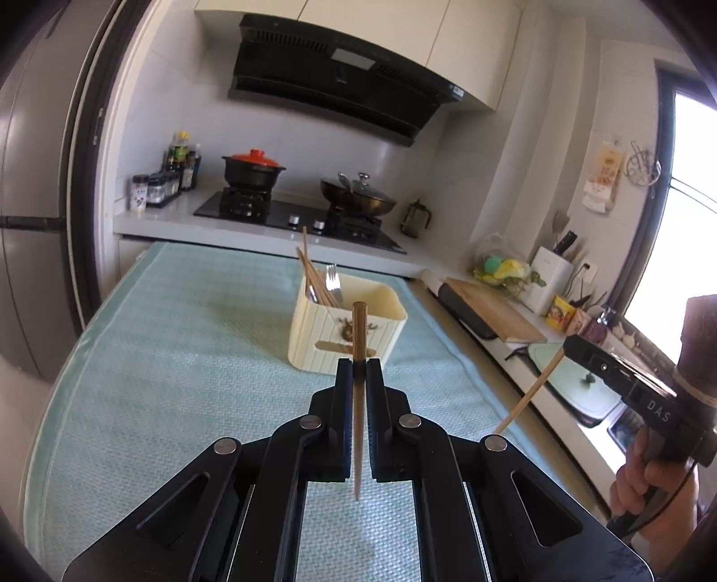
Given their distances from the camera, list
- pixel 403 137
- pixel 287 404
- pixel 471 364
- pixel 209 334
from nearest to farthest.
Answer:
pixel 287 404 → pixel 209 334 → pixel 471 364 → pixel 403 137

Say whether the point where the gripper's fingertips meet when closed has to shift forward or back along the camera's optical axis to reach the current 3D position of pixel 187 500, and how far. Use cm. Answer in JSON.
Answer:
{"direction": "back", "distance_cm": 8.4}

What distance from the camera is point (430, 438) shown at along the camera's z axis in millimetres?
70

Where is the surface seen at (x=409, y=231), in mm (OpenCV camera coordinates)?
(269, -327, 1353)

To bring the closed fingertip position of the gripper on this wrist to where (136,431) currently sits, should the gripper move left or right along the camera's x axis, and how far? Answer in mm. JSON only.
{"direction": "left", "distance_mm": 257}

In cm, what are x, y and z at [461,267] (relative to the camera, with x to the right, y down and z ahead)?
(43.3, -12.0, 108.3)

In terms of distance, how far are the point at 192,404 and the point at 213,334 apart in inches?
5.86

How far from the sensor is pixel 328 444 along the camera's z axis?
0.244 feet

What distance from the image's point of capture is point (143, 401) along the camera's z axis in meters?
0.256

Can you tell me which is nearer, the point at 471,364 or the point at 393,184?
the point at 471,364

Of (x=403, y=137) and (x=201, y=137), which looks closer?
(x=201, y=137)

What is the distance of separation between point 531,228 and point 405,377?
87.1cm

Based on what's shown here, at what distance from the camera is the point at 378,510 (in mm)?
244

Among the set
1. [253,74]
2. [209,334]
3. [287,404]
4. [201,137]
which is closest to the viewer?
[287,404]

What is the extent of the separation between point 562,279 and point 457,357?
2.144 feet

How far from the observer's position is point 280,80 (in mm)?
815

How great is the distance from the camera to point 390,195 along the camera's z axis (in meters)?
1.347

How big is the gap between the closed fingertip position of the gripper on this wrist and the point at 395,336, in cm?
28.4

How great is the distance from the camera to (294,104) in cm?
92.4

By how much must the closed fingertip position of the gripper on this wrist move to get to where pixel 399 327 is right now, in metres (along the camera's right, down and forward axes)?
(0.062, 0.010, 0.269)

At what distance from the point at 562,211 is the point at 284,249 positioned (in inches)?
43.00

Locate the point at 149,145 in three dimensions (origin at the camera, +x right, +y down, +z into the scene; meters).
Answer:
(-0.697, -0.508, 0.629)

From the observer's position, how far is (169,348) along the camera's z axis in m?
0.346

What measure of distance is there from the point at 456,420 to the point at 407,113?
3.847ft

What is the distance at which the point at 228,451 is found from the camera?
2.45 inches

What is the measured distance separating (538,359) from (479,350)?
16.5 cm

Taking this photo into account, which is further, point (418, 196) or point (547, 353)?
point (418, 196)
